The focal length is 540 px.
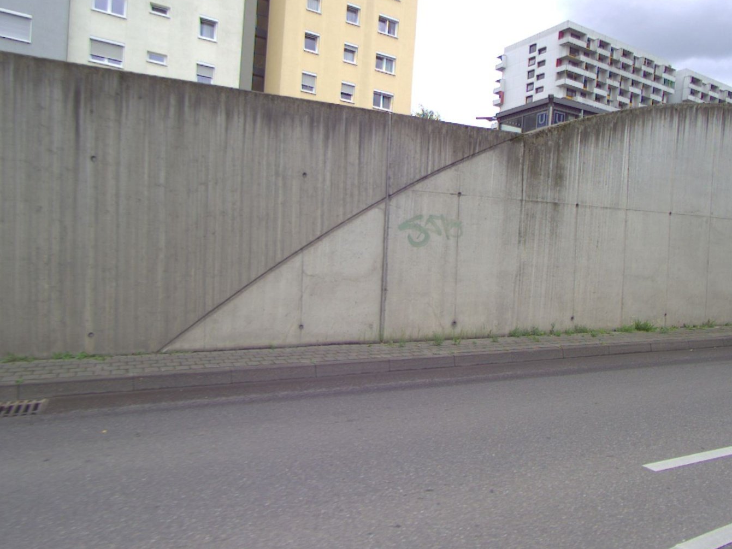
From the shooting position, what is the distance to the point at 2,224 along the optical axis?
592 centimetres

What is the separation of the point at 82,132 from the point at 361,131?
3.50 meters

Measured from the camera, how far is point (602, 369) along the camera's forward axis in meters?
7.26

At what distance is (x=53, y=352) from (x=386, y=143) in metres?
4.95

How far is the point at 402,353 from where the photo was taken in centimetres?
710

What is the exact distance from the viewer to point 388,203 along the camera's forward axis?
7900 millimetres

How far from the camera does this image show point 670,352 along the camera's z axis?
8.42m

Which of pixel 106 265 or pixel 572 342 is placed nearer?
pixel 106 265

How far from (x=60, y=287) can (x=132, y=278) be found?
0.75 metres

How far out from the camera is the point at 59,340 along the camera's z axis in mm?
6259

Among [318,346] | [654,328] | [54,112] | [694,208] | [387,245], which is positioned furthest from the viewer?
[694,208]

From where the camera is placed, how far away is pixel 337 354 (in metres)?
6.84

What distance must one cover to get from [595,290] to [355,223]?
503cm

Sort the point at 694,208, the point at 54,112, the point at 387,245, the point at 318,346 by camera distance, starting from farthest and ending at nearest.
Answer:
1. the point at 694,208
2. the point at 387,245
3. the point at 318,346
4. the point at 54,112

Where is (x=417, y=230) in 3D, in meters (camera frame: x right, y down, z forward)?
(0.79, -0.64, 8.11)

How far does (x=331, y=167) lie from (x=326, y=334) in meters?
2.23

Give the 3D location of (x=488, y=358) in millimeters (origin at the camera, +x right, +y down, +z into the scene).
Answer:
(1738, 1140, 7594)

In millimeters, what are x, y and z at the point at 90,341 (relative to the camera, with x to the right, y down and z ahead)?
(-3211, 744, 6394)

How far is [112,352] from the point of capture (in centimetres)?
642

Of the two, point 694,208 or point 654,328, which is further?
point 694,208

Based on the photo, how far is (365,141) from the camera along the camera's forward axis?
7630 millimetres

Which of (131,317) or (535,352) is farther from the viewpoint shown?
(535,352)

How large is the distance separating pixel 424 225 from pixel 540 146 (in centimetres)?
261
